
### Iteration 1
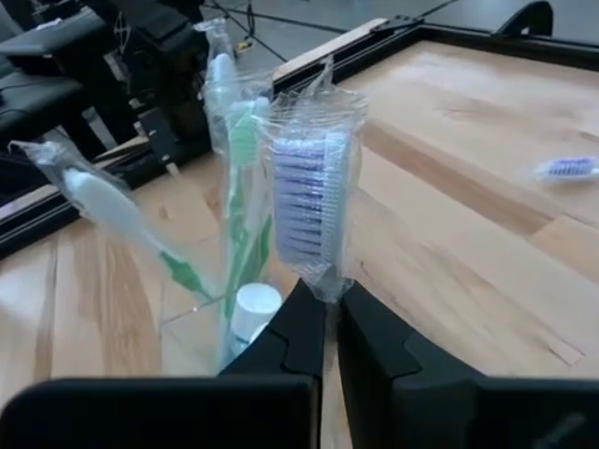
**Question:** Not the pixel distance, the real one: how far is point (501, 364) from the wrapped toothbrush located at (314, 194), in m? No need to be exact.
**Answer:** 0.19m

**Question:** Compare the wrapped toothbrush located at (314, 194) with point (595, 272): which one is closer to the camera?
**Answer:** The wrapped toothbrush located at (314, 194)

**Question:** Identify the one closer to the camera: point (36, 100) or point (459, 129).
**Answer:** Point (459, 129)


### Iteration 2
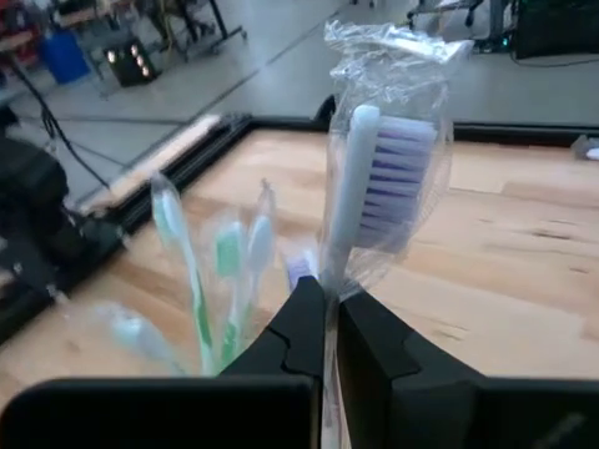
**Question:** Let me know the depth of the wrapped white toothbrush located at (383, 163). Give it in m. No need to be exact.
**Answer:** 0.09m

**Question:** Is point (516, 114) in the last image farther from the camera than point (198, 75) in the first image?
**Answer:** Yes


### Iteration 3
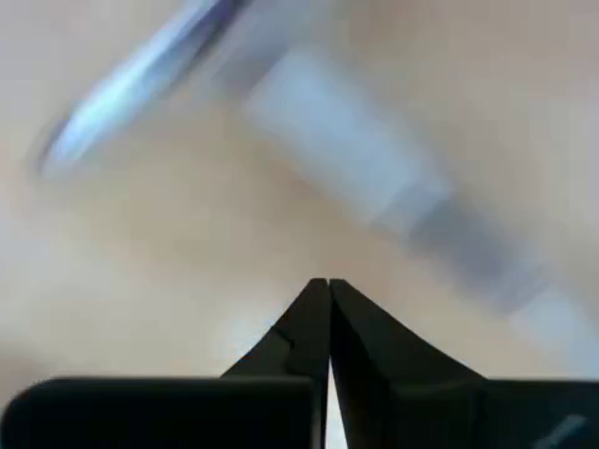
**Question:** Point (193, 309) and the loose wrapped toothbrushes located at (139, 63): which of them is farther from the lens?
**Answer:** Point (193, 309)

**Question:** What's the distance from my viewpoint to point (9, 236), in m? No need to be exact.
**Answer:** 0.16m

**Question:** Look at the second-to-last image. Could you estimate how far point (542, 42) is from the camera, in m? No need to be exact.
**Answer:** 2.58m

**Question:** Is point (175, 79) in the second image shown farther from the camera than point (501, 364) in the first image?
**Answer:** Yes

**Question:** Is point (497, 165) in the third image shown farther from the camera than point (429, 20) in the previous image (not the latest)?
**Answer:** No

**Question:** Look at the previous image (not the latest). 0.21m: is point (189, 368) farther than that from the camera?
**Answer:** Yes

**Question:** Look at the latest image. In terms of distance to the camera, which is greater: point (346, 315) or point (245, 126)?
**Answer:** Point (245, 126)

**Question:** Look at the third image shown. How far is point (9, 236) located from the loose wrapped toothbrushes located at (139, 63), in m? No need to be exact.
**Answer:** 0.10m

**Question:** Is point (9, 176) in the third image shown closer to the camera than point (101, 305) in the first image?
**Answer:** Yes

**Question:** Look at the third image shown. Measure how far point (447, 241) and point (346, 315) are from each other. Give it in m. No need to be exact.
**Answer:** 0.06m

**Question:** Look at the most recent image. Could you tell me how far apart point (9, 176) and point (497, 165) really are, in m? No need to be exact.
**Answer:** 0.17m

